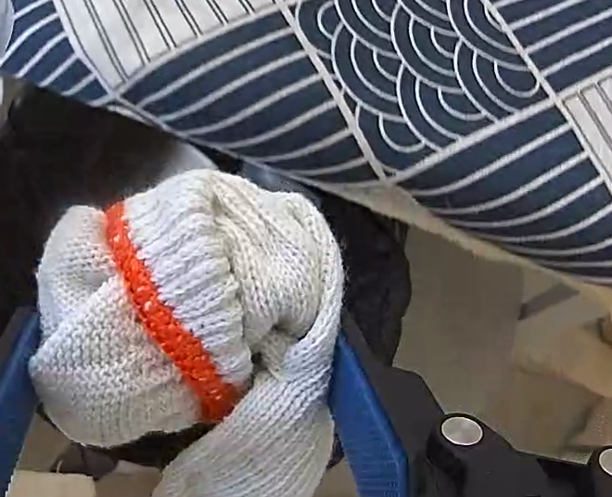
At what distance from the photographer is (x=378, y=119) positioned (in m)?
0.187

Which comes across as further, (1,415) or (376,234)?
(376,234)

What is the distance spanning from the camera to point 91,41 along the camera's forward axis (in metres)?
0.193

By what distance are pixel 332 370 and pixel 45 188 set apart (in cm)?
27.5

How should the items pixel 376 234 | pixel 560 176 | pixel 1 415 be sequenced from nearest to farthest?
pixel 1 415, pixel 560 176, pixel 376 234

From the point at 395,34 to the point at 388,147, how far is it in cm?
4.4

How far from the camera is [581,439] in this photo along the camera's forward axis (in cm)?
81.5

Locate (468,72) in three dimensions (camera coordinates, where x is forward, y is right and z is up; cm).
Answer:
(19.2, 6.0, 6.0)

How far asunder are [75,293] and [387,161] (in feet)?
0.386

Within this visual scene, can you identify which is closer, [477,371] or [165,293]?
[165,293]

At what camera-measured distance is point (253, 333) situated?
10.4cm

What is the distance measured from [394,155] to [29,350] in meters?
0.130

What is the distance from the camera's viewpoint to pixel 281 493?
11.3 cm

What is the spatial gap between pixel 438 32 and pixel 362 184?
0.063 meters

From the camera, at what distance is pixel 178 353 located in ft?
0.328

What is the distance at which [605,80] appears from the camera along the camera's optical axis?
19.3cm

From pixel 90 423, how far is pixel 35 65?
168 mm

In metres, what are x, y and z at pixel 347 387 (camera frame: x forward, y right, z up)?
(0.102, 0.008, -0.025)

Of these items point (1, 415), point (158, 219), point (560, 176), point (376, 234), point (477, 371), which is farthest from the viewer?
point (477, 371)

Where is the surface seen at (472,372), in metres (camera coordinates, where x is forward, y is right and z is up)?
(0.465, 0.144, -0.105)

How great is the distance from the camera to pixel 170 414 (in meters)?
0.103

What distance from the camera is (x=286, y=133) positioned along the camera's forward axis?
192 mm
